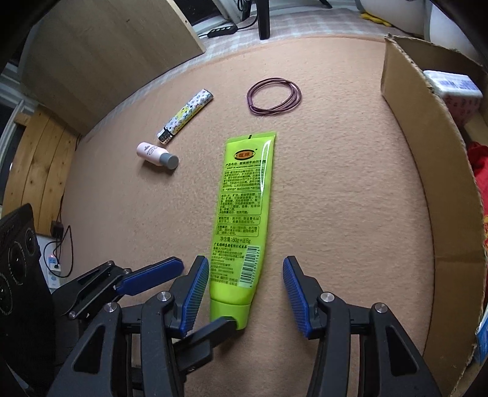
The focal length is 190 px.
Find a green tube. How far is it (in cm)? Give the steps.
Location: (244, 214)
Endpoints: (213, 226), (267, 232)
Apparent size = √((267 - 213)² + (232 - 226)²) = 54 px
Physical size ≈ 4.0 cm
Distance from the camera = focal length × physical size / apparent size = 190 × 4.0 / 54 = 14.1 cm
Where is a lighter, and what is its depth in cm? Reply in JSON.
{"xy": [185, 117], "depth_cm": 18.9}
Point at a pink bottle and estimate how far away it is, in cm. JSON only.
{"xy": [157, 155], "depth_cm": 18.1}
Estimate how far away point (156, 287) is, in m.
0.170
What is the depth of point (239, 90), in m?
0.176
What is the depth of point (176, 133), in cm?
20.1
